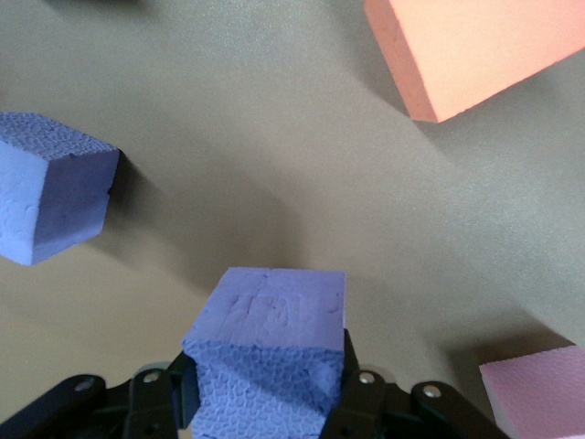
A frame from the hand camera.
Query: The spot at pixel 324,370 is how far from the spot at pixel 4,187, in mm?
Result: 169 millimetres
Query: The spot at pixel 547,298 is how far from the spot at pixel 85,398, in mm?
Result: 240 millimetres
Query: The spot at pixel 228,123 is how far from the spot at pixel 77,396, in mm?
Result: 150 millimetres
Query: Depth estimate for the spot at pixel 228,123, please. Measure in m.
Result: 0.203 metres
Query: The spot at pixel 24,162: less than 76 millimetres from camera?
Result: No
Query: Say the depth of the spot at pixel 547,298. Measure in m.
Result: 0.212 metres
